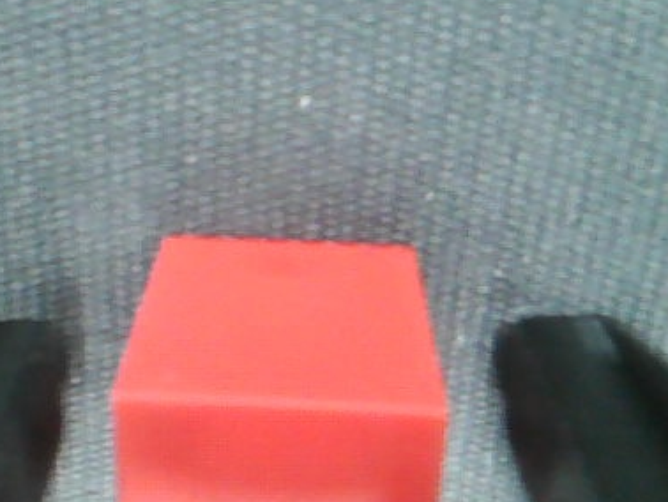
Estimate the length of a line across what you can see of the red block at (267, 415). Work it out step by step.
Actual span ≈ 3.3 cm
Edge pixels: (115, 415), (446, 415)
Span in pixels = 446 − 115 = 331 px
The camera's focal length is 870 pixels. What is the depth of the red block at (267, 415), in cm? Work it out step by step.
Depth = focal length × actual span / span in pixels = 870 × 3.3 / 331 = 8.7 cm
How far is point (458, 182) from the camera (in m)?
0.114
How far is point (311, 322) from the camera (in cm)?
9.9
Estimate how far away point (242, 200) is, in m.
0.117
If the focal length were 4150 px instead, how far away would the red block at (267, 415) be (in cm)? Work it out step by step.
Depth = focal length × actual span / span in pixels = 4150 × 3.3 / 331 = 41.4 cm
